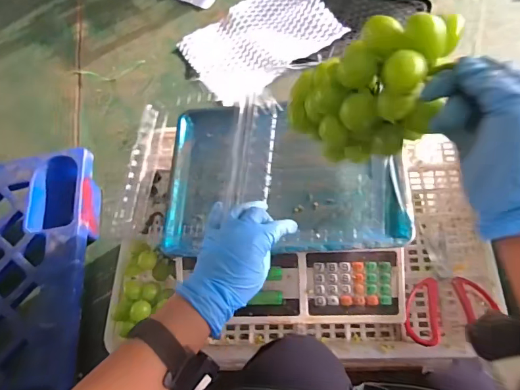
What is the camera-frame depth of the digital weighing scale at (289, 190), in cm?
57.3
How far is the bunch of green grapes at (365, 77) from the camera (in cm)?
35.4
